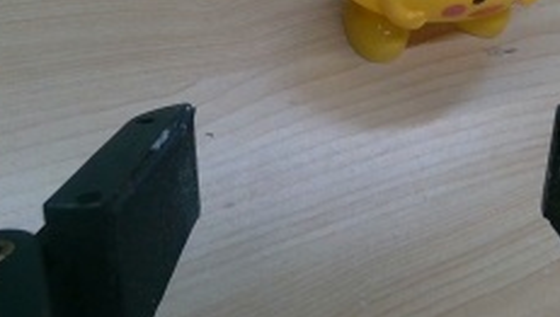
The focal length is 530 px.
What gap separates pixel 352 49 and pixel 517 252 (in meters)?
0.11

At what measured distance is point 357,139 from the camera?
0.22 metres

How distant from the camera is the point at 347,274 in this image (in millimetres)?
192

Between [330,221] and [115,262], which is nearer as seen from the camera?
[115,262]

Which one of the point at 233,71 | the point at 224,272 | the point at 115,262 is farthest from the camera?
the point at 233,71

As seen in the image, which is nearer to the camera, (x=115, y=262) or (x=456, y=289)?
(x=115, y=262)

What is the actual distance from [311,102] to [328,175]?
0.111 feet

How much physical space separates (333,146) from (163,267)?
5.40 inches

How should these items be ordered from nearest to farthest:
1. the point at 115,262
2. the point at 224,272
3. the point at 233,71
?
the point at 115,262 → the point at 224,272 → the point at 233,71

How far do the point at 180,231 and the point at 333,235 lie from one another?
113 mm

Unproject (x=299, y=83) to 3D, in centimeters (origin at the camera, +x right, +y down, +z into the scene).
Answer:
(0.9, -3.3, 22.6)

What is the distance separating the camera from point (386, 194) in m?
0.21

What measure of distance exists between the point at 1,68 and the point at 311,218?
0.14m

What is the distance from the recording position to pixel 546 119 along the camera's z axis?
9.22 inches

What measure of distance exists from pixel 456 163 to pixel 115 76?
146 mm

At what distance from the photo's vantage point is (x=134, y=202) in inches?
2.89

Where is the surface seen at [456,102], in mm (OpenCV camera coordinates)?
(81, -25, 232)

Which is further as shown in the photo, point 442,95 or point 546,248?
point 442,95

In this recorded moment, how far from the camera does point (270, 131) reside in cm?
21.4

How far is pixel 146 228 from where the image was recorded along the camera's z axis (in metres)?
0.08

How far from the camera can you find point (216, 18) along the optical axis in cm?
23.6

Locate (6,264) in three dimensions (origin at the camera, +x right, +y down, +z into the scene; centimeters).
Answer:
(-3.2, 1.2, 6.6)

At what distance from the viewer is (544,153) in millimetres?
226
